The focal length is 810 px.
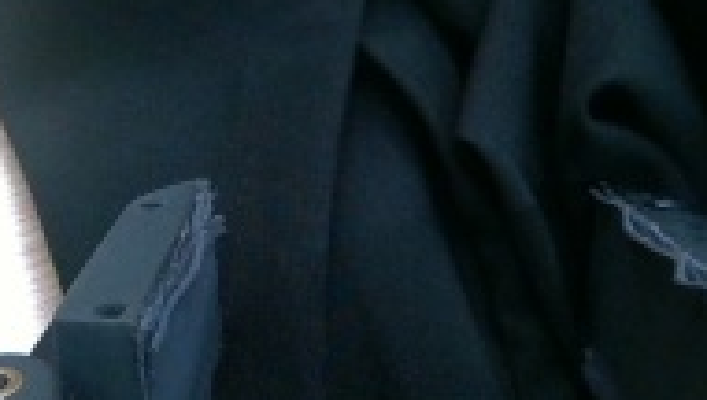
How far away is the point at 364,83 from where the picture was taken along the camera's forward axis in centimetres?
11.8

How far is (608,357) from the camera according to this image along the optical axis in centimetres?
9.9

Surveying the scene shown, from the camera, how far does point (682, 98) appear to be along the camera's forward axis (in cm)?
10.3

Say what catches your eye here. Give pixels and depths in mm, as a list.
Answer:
- black cloth (427, 161): 115 mm

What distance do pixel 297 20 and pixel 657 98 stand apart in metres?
0.05

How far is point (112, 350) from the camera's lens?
0.07m

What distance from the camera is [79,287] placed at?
0.251 ft

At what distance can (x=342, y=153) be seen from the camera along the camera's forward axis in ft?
0.37

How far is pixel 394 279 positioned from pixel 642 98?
38 millimetres

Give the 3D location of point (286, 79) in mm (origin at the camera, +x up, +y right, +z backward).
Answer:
(17, -10, -114)

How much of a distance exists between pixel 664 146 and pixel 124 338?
0.232 feet

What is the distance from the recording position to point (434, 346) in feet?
0.34

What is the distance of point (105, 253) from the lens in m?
0.08

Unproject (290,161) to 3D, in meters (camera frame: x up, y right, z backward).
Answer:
(0.005, -0.009, -0.110)
